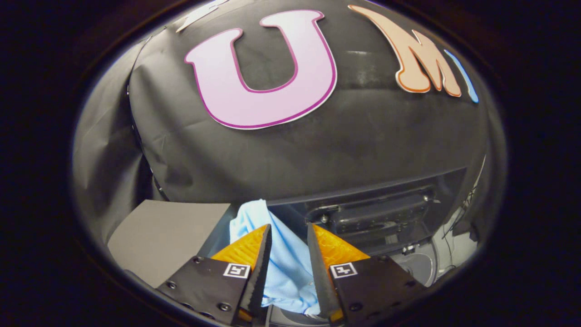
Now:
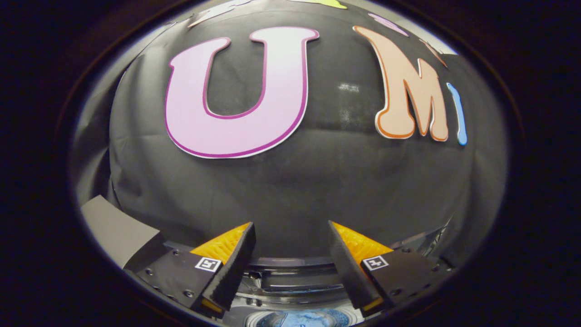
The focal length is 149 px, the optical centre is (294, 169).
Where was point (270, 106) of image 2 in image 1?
[306, 76]
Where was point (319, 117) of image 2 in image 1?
[349, 80]
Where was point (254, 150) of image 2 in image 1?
[301, 113]
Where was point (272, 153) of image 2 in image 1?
[316, 113]
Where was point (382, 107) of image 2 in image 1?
[398, 68]
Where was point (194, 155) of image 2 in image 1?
[245, 129]
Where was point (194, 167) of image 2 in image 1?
[244, 141]
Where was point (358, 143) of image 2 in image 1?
[386, 99]
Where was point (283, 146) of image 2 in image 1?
[325, 105]
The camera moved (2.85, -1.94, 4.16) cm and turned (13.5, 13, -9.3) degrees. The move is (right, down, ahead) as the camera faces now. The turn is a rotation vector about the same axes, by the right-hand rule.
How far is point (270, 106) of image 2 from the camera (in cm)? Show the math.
In image 1: (306, 76)
Lens distortion: too large to triangulate
Depth ≈ 20.0 cm
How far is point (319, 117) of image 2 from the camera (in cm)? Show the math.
In image 1: (349, 80)
Lens distortion: too large to triangulate
Depth ≈ 21.2 cm
